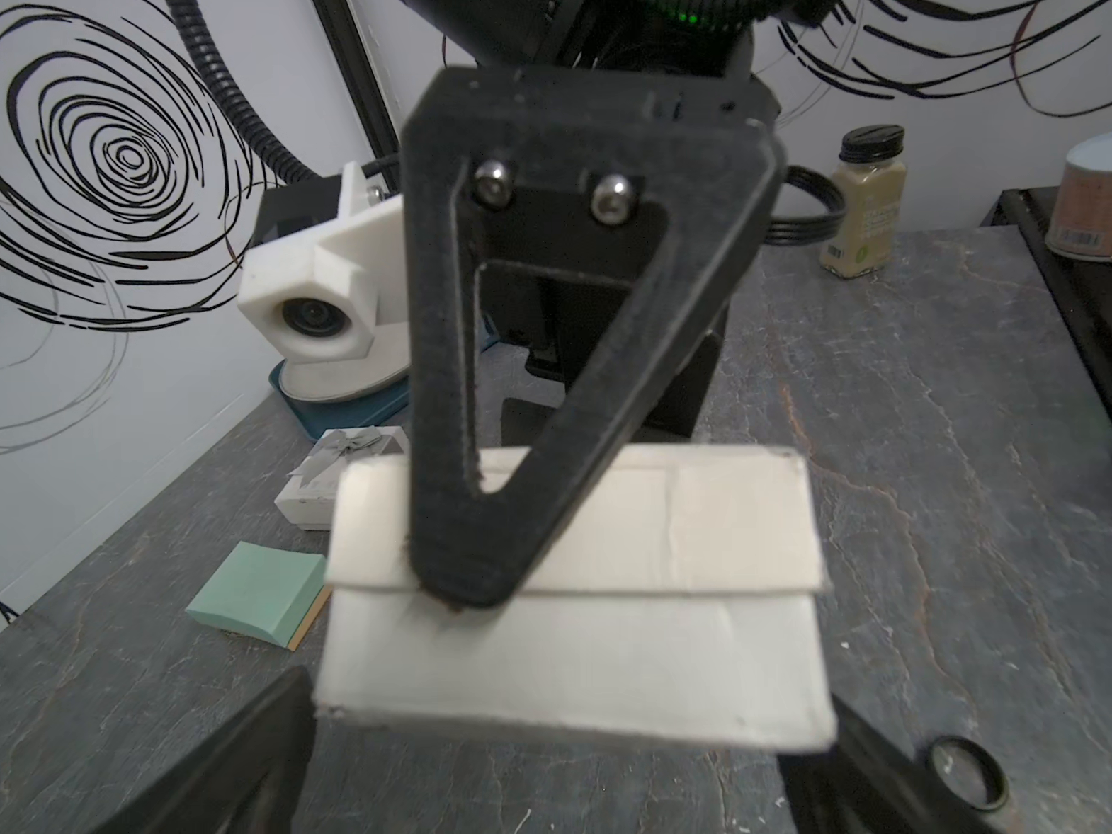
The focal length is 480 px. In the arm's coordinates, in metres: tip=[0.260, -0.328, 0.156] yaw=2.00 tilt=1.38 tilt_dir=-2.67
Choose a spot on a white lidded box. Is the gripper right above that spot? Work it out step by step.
White lidded box: pixel (570, 660)
Spot straight below the gripper: (547, 681)
Gap right in the picture: about 0.010 m
Gap up in the picture: about -0.011 m (measured parallel to the ground, though from here the point appears above the landing spot)
Picture right, in the arm's axes = (cos(yaw), sin(yaw)) = (cos(2.00), sin(2.00)) = (-0.416, 0.909)
Picture up, in the arm's axes = (-sin(yaw), cos(yaw)) = (-0.909, -0.416)
Move = gap right * picture right + gap up * picture up = 0.010 * (-0.416, 0.909) + (-0.011) * (-0.909, -0.416) = (0.006, 0.014) m
New position = tip + move = (0.260, -0.328) + (0.006, 0.014) = (0.266, -0.314) m
Distance to move = sqrt(0.006^2 + 0.014^2) = 0.015 m
Lined up (within 0.02 m)? 0.015 < 0.02, so yes
